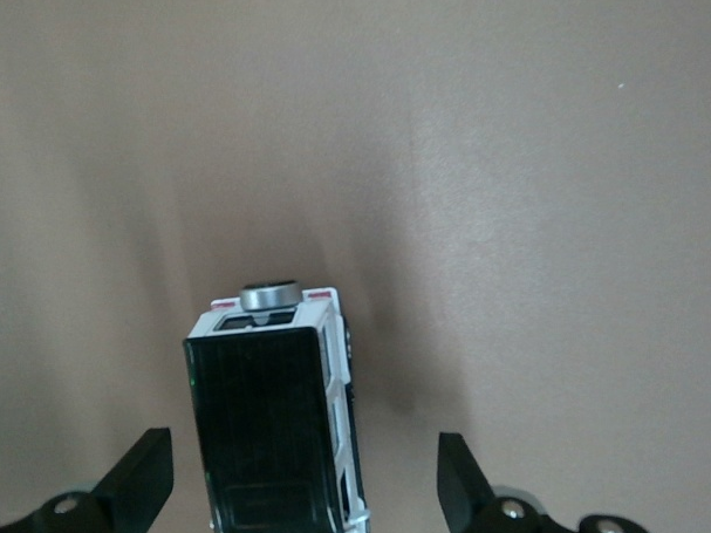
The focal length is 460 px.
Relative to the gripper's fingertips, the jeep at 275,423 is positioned 0 inches to the left, 1 inch up and 1 inch back.
